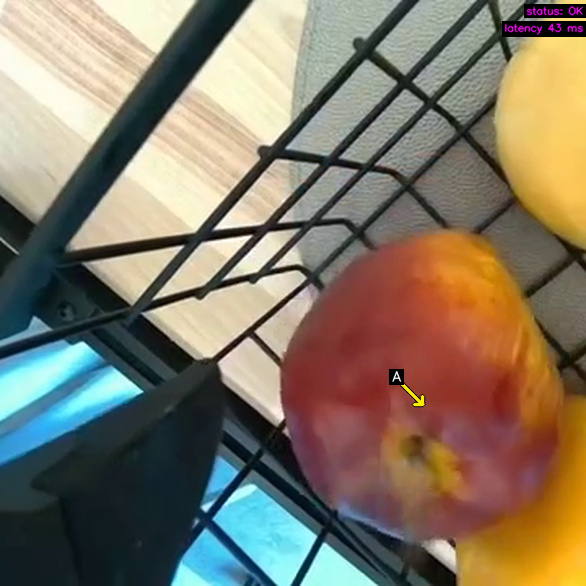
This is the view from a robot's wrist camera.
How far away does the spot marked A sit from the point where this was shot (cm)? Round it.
11

